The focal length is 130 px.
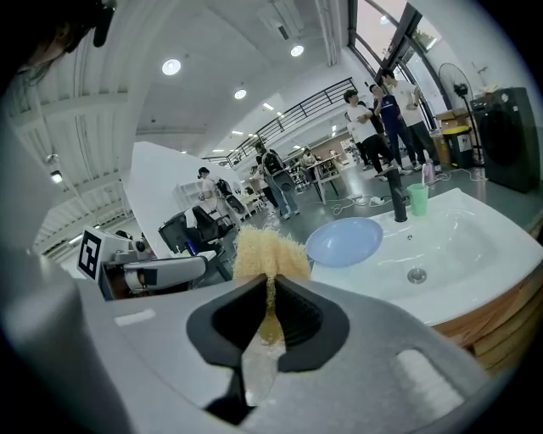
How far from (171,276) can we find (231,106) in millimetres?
6837

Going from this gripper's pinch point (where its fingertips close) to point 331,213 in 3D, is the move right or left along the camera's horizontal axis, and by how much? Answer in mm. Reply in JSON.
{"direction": "right", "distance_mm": 877}

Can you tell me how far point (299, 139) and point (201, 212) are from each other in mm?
5558

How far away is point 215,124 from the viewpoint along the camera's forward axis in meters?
5.349

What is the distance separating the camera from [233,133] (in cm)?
618.9

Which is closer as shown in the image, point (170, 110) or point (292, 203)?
point (292, 203)

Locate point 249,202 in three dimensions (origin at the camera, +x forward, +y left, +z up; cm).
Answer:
(487.2, 81.8, 41.8)

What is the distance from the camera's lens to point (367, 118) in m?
1.446

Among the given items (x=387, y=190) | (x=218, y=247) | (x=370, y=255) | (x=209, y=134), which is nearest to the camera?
(x=370, y=255)

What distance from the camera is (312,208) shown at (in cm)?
227.2

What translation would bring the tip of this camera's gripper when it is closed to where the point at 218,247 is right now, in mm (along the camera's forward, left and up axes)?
(2247, 1019, -613)

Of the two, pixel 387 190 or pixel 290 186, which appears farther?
pixel 290 186

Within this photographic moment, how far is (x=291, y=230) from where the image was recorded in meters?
1.900

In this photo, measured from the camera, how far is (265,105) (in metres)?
5.079

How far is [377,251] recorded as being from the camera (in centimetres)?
28.2

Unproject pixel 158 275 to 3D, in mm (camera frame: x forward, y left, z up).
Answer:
(96, 113, -63)

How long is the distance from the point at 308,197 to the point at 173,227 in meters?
2.964

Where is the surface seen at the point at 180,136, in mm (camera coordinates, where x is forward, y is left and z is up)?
(4866, 4374, 3714)

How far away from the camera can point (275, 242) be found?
114mm

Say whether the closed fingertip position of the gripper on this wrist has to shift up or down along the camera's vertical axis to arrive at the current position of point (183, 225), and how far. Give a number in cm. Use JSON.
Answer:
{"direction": "down", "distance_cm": 15.6}

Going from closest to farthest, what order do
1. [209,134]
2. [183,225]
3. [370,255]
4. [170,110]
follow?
[370,255] < [183,225] < [170,110] < [209,134]

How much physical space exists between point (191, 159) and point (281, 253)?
4.879 meters

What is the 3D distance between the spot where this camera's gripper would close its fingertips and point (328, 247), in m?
0.384

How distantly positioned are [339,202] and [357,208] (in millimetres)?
460

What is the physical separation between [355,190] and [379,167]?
2.010 ft

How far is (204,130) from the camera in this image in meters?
5.468

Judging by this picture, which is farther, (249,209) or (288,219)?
(249,209)
